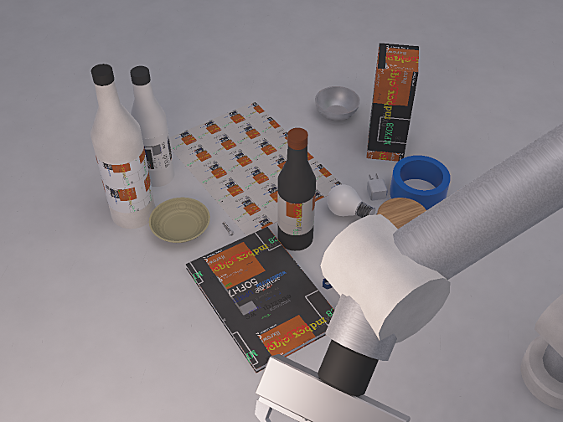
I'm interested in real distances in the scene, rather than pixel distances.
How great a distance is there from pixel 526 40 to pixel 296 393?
1.217 metres

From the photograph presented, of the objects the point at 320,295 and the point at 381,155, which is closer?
the point at 320,295

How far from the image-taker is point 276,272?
1.145 meters

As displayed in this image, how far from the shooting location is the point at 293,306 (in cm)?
110.0

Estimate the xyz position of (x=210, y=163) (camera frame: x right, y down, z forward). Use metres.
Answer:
(-0.132, -0.088, 1.332)

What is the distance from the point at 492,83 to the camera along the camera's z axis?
1.502 metres

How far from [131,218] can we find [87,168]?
0.598 feet

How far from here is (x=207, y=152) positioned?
4.437 ft

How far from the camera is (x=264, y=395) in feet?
2.250

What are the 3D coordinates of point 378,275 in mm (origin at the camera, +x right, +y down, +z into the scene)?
(87, 58, 638)

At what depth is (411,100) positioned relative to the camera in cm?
122.8

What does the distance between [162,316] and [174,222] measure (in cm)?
19.1

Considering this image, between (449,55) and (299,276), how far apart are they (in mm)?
710

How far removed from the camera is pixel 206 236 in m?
1.212

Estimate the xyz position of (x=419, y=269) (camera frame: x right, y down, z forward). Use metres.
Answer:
(0.123, 0.052, 0.635)

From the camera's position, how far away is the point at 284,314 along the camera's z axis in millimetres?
1090

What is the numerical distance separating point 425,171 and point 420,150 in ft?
0.278

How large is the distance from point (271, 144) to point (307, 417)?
769mm

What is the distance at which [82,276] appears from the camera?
115.4cm
